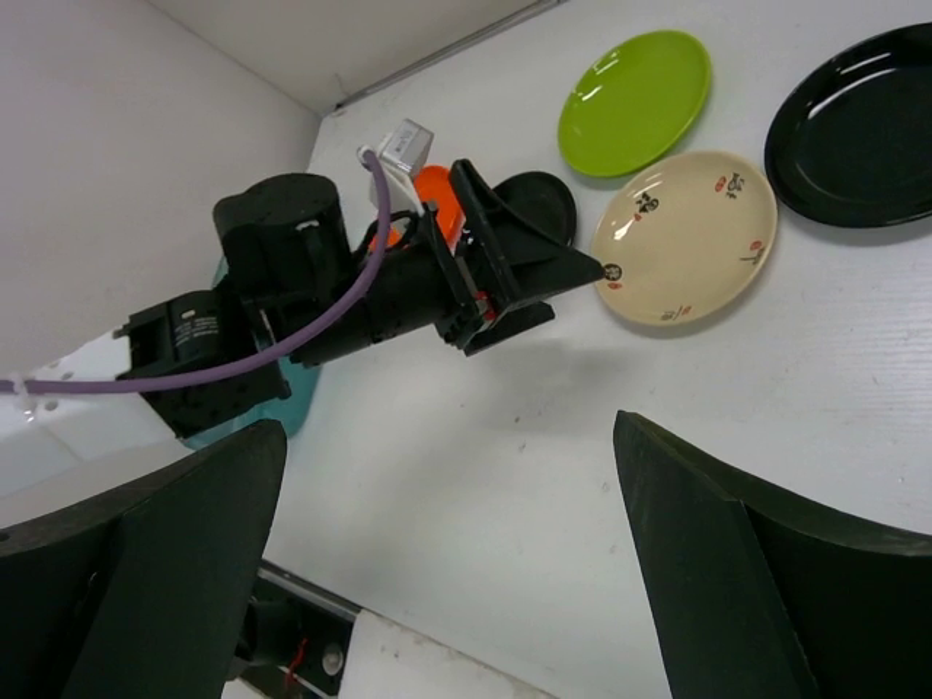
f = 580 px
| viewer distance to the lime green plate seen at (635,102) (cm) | 53.4 |
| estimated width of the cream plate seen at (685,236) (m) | 0.141 |
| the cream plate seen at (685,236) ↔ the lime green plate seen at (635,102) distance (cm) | 15.7 |
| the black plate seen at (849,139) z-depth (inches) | 15.7 |
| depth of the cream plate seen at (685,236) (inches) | 18.3 |
